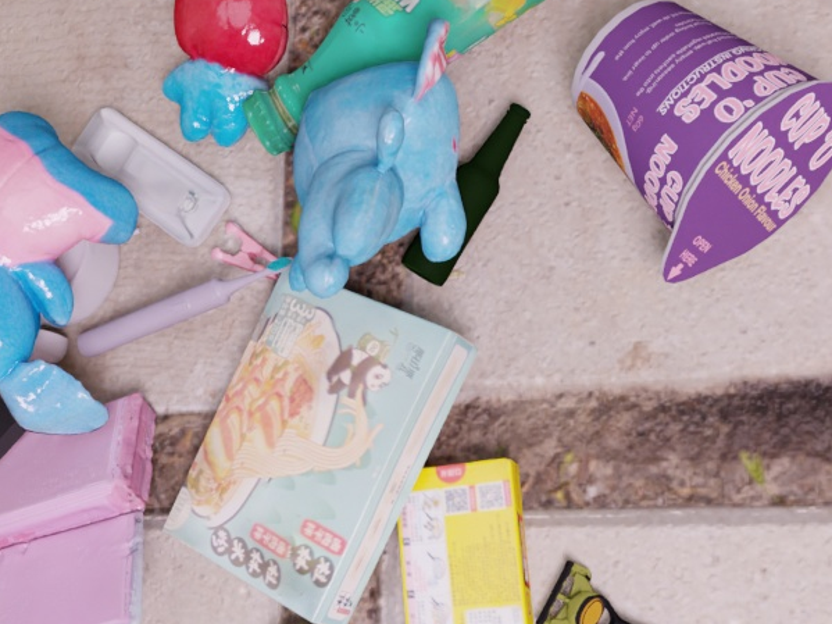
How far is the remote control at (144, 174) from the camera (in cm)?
91.1
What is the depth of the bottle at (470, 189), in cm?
81.1
